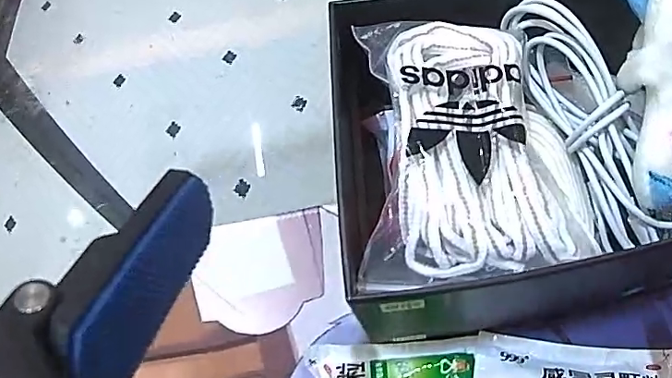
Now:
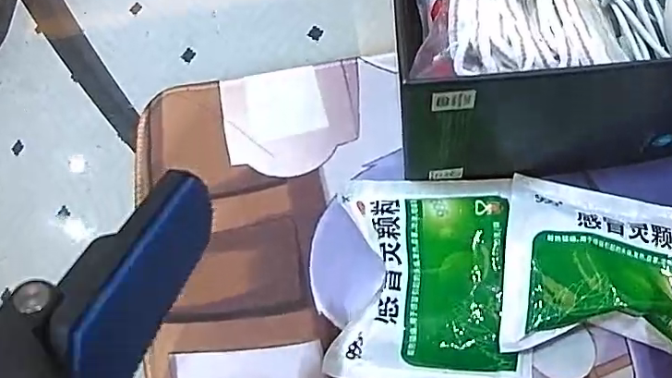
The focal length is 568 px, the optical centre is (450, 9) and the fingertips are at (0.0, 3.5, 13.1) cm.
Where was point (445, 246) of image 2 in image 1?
out of view
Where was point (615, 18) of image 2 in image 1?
[582, 168]
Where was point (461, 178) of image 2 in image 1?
[425, 340]
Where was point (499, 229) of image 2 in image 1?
out of view
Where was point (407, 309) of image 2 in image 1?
out of view
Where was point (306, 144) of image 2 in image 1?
[274, 301]
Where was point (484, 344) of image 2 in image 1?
out of view
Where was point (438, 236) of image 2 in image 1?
out of view
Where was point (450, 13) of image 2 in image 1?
[400, 197]
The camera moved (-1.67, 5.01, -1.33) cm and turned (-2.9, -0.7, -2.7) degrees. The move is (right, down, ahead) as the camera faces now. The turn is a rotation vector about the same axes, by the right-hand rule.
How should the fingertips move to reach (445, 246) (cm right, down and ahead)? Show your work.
Same point in image 1: out of view, so can't triangulate
Depth ≈ 18.6 cm
Right of the camera ≈ -0.2 cm
Down from the camera ≈ 8.2 cm
From the fingertips = (right, down, depth) − fingertips = (-0.2, 8.2, 18.6) − (0.0, 3.5, 13.1) = (-0.2, 4.7, 5.5) cm
Between the fingers? no
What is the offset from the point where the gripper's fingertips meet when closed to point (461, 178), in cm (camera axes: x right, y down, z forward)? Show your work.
Same point in image 1: (425, 340)
Lens distortion: too large to triangulate
Depth ≈ 20.9 cm
Right of the camera ≈ 0.4 cm
Down from the camera ≈ 6.4 cm
From the fingertips = (right, down, depth) − fingertips = (0.4, 6.4, 20.9) − (0.0, 3.5, 13.1) = (0.4, 2.9, 7.8) cm
Between the fingers? no
